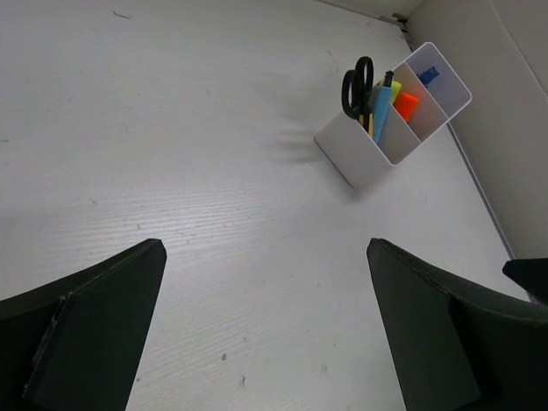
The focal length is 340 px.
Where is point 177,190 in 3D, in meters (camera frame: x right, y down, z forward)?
(-0.093, -0.014, 0.333)

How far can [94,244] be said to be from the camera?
0.278 metres

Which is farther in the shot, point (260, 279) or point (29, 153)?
point (260, 279)

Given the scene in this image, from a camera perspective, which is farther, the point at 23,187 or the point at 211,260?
the point at 211,260

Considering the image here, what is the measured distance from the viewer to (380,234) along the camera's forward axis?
17.98 inches

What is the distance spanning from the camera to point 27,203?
265 millimetres

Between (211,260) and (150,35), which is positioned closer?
(211,260)

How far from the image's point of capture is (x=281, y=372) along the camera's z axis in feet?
1.040

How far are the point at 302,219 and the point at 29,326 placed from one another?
13.35 inches

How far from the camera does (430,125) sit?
1.467 ft

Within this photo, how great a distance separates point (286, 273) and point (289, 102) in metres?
0.233

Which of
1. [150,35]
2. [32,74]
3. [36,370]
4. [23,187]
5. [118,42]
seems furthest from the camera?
[150,35]

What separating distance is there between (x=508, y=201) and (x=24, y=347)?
78.7cm

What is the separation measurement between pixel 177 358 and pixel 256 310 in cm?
8.3

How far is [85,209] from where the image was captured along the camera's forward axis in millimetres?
285

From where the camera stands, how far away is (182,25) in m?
0.417

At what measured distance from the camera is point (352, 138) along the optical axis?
41.9 centimetres

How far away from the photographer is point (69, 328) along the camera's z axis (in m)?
0.083

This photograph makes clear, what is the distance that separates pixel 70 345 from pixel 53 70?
0.319 metres

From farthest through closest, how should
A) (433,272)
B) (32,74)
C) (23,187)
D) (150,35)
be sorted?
(150,35), (32,74), (23,187), (433,272)

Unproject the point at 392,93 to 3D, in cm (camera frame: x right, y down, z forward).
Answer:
(14.2, -13.4, 40.8)

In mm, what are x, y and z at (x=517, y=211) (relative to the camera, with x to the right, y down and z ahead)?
(474, 12, 653)

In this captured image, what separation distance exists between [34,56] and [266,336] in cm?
33.4
